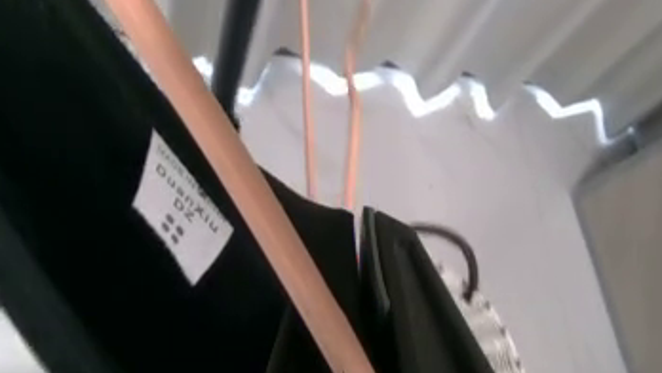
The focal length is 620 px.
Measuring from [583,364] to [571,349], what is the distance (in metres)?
0.040

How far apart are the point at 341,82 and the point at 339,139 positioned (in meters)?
0.156

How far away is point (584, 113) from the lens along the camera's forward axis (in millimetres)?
1705

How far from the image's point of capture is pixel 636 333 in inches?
53.96

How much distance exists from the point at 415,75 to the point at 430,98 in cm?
6.8

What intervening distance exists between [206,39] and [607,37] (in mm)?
893

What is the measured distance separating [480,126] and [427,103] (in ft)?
0.489

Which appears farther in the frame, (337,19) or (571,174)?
(571,174)

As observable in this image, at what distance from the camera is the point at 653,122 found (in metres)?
1.610

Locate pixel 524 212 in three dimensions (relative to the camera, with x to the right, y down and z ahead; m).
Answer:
(0.461, 0.064, 1.499)

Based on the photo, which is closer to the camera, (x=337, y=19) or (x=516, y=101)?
(x=337, y=19)

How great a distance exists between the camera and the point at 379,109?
150.5 cm

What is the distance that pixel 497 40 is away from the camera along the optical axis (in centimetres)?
143.3

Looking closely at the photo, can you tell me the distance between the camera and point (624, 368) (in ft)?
4.505

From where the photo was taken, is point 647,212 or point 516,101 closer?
point 647,212

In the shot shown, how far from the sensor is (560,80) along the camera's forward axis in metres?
1.606

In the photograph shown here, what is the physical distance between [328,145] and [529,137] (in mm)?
546

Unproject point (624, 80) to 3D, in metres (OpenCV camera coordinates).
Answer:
(0.733, -0.260, 1.600)

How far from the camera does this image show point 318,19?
4.455 feet

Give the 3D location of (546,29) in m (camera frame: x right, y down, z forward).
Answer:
(0.469, -0.338, 1.401)

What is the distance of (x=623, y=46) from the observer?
1.482 metres
